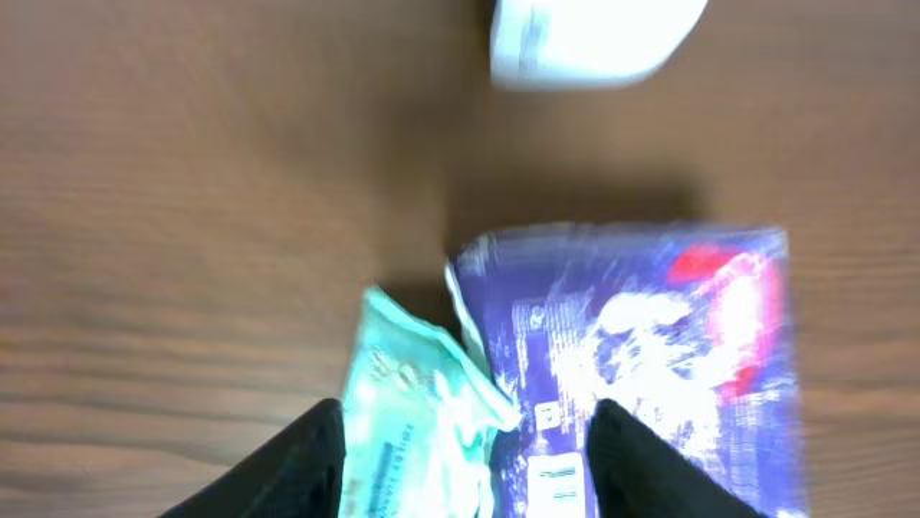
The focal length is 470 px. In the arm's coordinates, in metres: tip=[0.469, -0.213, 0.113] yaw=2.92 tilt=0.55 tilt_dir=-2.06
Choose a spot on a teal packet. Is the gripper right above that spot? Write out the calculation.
Teal packet: at (426, 410)
Spot straight below the gripper: (424, 360)
Error right in the picture ~ 0.000 m
Error up in the picture ~ -0.018 m
Picture right, in the arm's axes = (cos(yaw), sin(yaw)) = (cos(2.92), sin(2.92)) = (-0.976, 0.220)
Picture up, in the arm's axes = (-sin(yaw), cos(yaw)) = (-0.220, -0.976)
Move = error right * picture right + error up * picture up = 0.000 * (-0.976, 0.220) + (-0.018) * (-0.220, -0.976) = (0.004, 0.018) m
New position = tip + move = (0.469, -0.213) + (0.004, 0.018) = (0.473, -0.195) m
Distance to move = sqrt(0.004**2 + 0.018**2) = 0.018 m
Lined up (within 0.02 m)? 0.018 < 0.02, so yes
